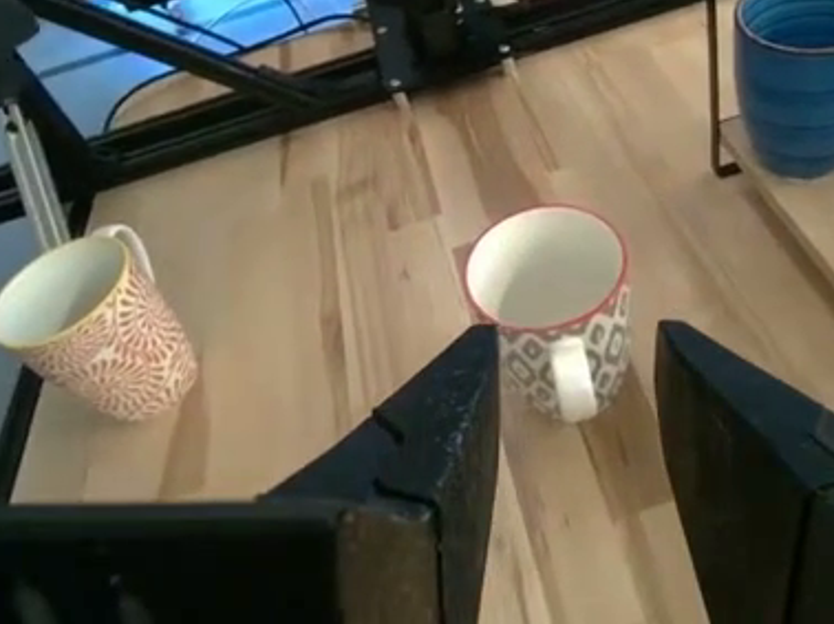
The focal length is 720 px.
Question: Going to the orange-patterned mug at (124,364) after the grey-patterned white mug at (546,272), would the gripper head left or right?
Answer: left

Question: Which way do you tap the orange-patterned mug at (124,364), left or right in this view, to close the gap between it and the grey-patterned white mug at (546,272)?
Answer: right

